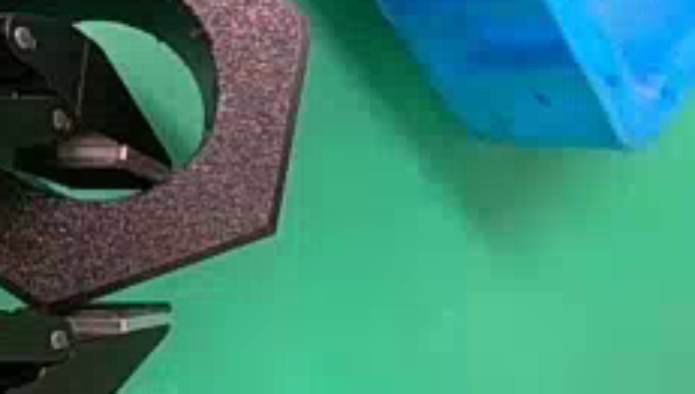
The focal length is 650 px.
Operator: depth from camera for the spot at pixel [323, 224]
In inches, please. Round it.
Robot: 12 inches
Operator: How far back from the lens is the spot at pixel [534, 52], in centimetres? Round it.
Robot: 24 centimetres
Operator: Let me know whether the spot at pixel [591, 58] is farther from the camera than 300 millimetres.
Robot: no
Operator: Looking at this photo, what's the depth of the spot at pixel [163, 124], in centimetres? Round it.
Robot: 26 centimetres
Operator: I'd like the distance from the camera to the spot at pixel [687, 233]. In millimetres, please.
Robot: 423 millimetres
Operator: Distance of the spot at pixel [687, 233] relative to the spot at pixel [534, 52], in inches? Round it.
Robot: 10 inches
